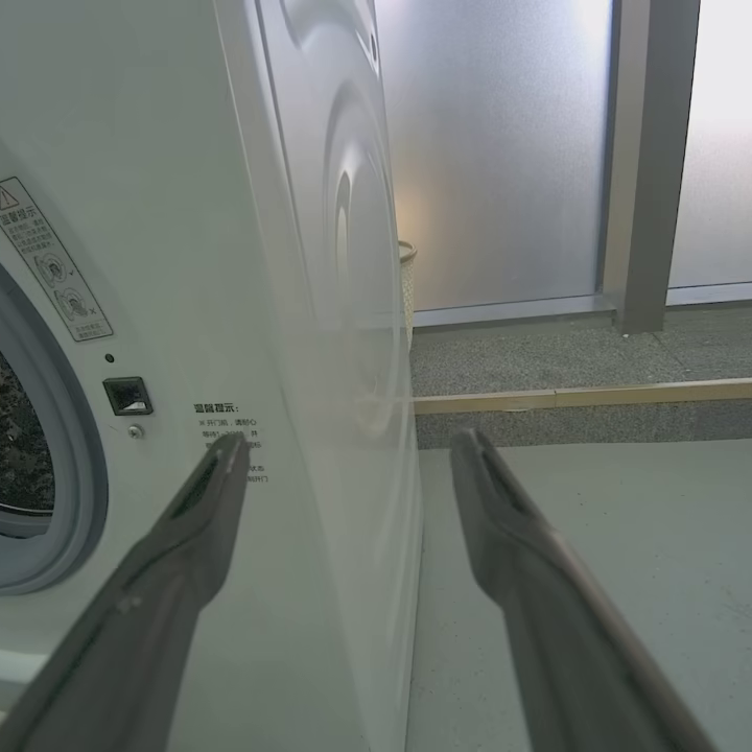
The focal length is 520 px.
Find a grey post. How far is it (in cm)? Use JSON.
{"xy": [640, 156], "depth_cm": 94.0}
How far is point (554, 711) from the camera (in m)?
0.061
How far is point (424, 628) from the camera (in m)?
0.664
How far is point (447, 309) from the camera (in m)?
1.226
